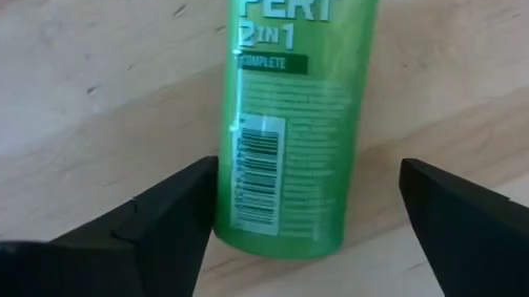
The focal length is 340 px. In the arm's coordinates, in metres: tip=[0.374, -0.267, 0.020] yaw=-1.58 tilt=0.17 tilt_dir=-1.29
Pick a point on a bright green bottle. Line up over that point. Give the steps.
Bright green bottle: pixel (298, 98)
Where the gripper would land: (311, 170)
Offset right in the image ~ -0.009 m
Offset up in the image ~ 0.031 m
Image right, in the arm's axes = (cos(yaw), sin(yaw)) = (cos(-1.58), sin(-1.58)) = (-0.009, -1.000)
Image up, in the arm's axes = (-sin(yaw), cos(yaw)) = (1.000, -0.009)
Move = offset right * image right + offset up * image up = -0.009 * (-0.009, -1.000) + 0.031 * (1.000, -0.009) = (0.031, 0.009) m
Target = tip + move = (0.374, -0.267) + (0.031, 0.009) = (0.405, -0.258) m
Length of the move = sqrt(0.031**2 + 0.009**2) = 0.032 m
Already lined up (within 0.02 m)? 0.032 >= 0.02, so no
